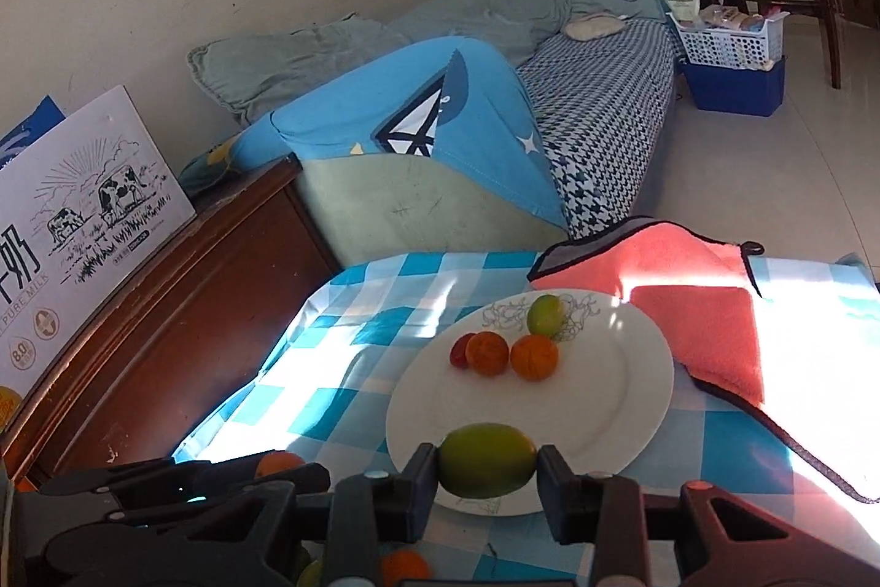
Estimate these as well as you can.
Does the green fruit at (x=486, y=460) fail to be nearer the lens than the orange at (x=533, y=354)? no
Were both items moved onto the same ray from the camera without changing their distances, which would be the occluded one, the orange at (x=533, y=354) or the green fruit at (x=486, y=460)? the orange
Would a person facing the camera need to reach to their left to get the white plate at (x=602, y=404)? yes
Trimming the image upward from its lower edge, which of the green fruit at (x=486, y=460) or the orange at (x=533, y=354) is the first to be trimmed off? the green fruit
